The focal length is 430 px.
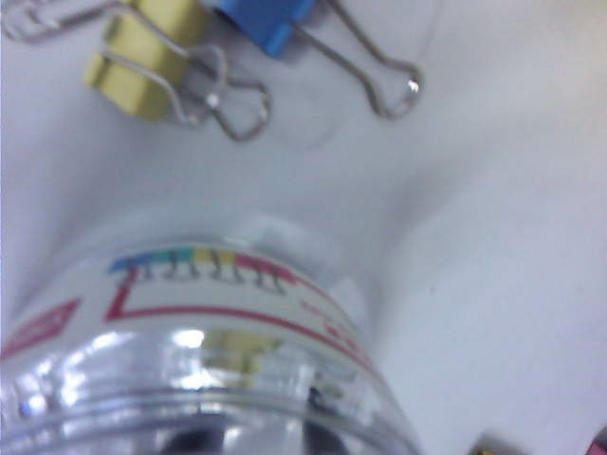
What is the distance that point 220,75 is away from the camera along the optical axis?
9.9cm

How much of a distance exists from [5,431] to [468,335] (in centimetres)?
12.1

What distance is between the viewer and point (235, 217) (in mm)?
110

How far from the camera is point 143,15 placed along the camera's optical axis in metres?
0.087

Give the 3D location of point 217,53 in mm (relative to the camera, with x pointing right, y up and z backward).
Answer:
(-21, 39, -97)

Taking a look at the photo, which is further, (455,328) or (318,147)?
(455,328)

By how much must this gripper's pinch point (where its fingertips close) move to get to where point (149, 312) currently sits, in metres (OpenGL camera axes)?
(-0.020, 0.021, 0.016)

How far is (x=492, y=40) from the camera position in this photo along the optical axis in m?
0.110

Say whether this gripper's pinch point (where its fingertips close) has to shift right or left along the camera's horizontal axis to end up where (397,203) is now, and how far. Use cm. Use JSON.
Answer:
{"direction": "right", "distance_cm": 3.3}

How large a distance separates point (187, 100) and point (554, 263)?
0.390 ft

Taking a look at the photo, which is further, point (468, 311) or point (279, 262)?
point (468, 311)

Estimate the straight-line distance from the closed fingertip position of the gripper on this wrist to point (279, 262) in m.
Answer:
0.031

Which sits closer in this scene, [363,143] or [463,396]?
[363,143]

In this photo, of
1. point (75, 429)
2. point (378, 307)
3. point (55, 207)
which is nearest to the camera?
point (75, 429)

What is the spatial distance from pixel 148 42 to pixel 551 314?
141mm

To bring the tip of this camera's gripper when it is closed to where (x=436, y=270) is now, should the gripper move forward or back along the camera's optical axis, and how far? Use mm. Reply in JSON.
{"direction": "forward", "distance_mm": 32}

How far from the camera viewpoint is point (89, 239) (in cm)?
10.5

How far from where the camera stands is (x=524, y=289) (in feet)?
0.450

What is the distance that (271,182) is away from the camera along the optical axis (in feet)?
0.359

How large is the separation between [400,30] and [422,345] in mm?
91

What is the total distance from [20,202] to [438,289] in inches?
4.42

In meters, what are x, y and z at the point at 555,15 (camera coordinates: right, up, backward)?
(0.063, 0.054, -0.111)

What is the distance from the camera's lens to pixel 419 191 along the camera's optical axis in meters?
0.119

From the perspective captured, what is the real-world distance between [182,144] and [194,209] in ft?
0.053

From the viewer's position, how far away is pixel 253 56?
0.099 metres

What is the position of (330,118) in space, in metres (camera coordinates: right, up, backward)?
(0.005, 0.027, -0.107)

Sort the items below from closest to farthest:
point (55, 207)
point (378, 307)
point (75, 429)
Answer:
1. point (75, 429)
2. point (55, 207)
3. point (378, 307)
